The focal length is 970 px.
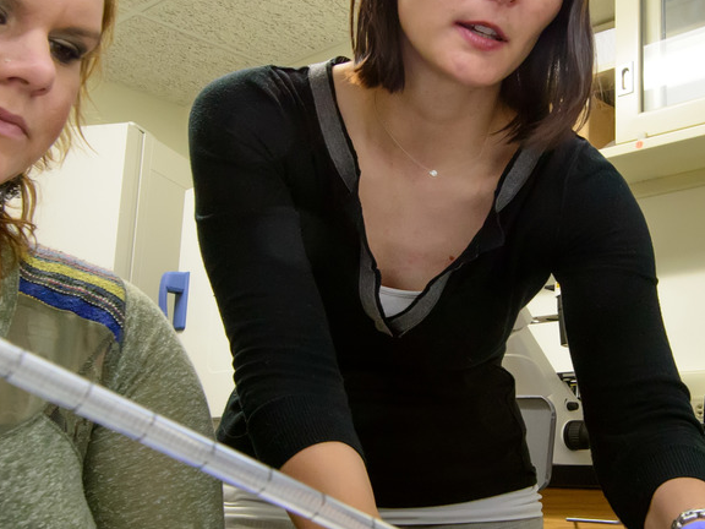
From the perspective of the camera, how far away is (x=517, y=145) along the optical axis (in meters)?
1.27

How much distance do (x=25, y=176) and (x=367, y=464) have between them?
0.56m

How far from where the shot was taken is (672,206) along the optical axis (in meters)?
2.79

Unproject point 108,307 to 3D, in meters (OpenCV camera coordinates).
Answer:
(-0.25, 0.05, 1.06)

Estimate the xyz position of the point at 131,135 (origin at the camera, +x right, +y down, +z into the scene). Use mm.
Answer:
(-741, -440, 3448)

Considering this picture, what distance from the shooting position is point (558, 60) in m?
1.26

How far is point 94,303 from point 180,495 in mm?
222

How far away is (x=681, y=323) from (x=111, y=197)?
75.7 inches

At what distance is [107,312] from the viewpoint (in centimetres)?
106

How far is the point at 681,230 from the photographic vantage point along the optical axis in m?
2.76

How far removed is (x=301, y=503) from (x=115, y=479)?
418 millimetres

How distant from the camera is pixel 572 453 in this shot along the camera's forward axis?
7.85ft

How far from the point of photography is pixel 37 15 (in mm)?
1018

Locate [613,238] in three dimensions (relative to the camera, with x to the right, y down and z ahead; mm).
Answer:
(340, -33, 1225)

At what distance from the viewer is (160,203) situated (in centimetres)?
364

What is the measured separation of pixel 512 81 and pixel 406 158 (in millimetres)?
176

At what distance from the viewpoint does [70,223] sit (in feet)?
11.6
